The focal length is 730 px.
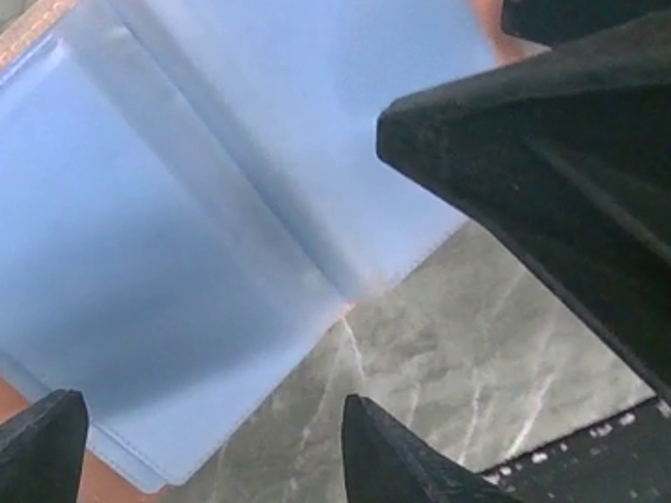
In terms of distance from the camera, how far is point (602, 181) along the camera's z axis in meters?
0.116

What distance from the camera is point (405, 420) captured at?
0.221 metres

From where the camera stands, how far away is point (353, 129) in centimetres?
17.5

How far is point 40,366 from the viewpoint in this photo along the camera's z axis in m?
0.150

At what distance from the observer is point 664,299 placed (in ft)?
0.406

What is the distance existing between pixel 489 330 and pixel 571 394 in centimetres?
4.8

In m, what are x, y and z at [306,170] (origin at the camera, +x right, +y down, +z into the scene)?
(-0.007, -0.019, 0.173)

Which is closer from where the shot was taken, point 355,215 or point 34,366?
point 34,366

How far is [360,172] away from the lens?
17.8cm

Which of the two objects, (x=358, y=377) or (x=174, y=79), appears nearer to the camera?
(x=174, y=79)

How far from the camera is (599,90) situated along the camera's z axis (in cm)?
10.5

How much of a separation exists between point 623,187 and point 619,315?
0.024m

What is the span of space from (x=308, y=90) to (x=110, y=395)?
0.270ft

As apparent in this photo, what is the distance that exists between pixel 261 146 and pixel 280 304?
0.039 metres

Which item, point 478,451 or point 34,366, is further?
point 478,451

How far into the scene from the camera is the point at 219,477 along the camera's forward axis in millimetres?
194

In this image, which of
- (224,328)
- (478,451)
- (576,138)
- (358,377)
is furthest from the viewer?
(478,451)

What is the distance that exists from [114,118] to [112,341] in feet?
0.158

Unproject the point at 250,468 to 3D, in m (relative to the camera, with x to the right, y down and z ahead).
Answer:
(-0.024, 0.061, 0.198)

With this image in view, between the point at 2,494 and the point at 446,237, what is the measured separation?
0.129m

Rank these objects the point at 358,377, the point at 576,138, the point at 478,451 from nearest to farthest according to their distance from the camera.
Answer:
1. the point at 576,138
2. the point at 358,377
3. the point at 478,451

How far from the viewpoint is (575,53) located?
0.111 metres

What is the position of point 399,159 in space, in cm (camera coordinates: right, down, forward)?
(1.2, -1.7, 14.3)
